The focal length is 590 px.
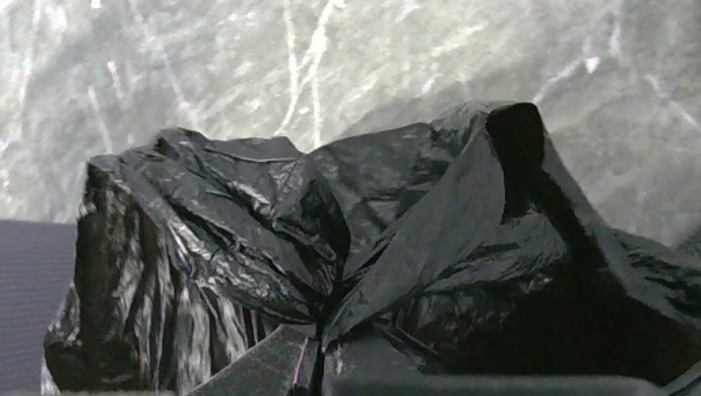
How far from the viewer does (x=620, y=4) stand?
1.147ft

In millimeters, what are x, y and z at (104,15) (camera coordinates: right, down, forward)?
(-252, -186, 612)

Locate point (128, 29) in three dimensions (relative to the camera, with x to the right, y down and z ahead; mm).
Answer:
(-219, -166, 590)

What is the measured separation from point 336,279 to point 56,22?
2.152 feet

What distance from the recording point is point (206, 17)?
0.533 m

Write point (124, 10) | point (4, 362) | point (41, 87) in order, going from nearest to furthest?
point (4, 362) < point (124, 10) < point (41, 87)

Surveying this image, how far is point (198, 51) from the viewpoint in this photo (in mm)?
537

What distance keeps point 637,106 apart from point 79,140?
21.04 inches

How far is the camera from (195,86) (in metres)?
0.537

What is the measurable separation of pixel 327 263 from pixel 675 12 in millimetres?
306

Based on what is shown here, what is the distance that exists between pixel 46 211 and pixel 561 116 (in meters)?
0.553

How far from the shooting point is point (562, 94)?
0.365m

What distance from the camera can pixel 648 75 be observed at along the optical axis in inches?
13.36

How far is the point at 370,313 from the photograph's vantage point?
11.2cm

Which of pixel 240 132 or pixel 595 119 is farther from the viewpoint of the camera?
pixel 240 132

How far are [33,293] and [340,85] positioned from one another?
11.35 inches

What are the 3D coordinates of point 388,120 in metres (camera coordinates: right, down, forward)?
(0.028, -0.056, 0.429)

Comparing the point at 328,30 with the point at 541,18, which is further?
the point at 328,30

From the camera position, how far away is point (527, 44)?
0.378 metres

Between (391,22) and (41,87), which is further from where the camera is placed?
(41,87)

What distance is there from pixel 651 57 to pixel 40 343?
18.22 inches

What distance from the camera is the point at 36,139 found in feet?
2.200

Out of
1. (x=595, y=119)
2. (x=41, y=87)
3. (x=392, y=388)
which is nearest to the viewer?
(x=392, y=388)
